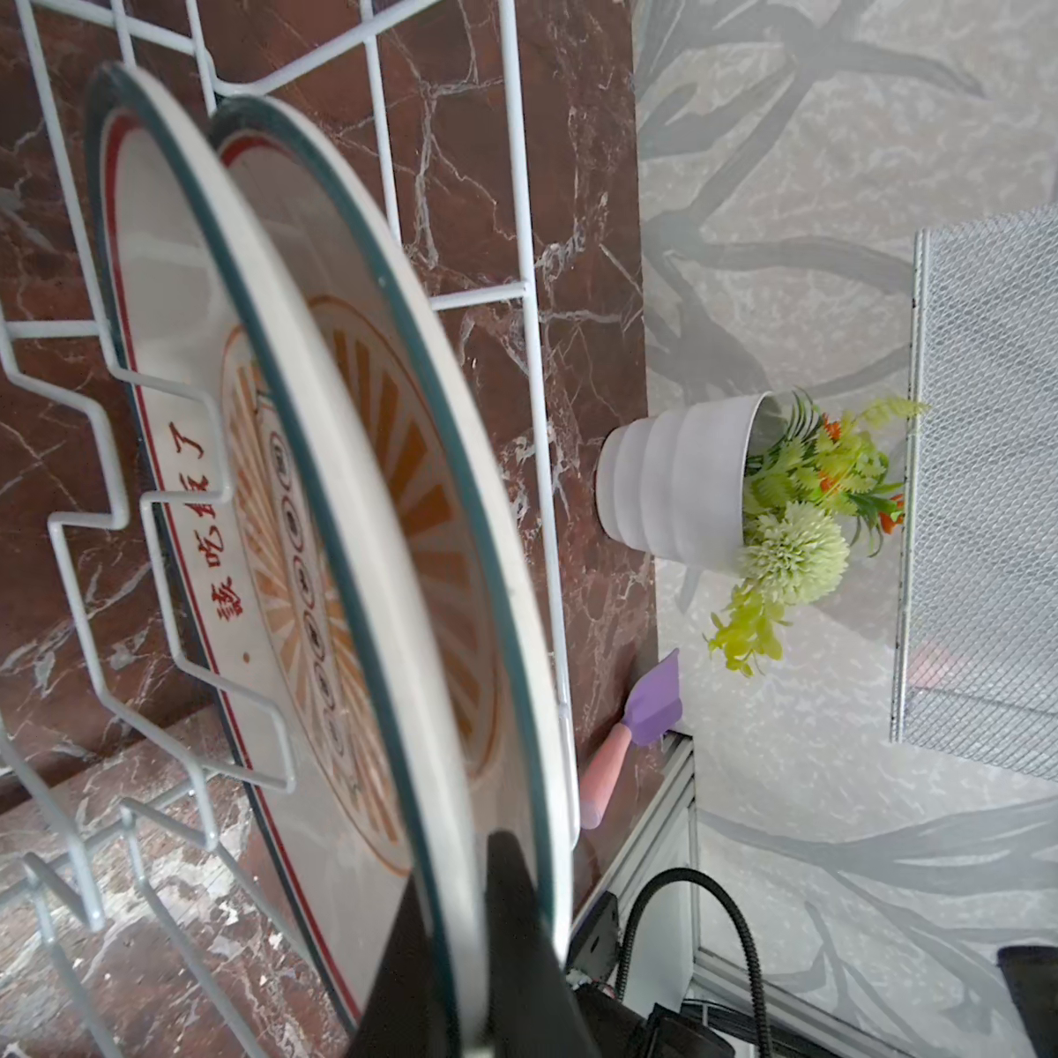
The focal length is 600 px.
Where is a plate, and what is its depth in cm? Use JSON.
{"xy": [477, 531], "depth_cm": 7.1}
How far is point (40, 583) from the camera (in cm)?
19.0
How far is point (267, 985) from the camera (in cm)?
26.7
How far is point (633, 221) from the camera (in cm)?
49.6
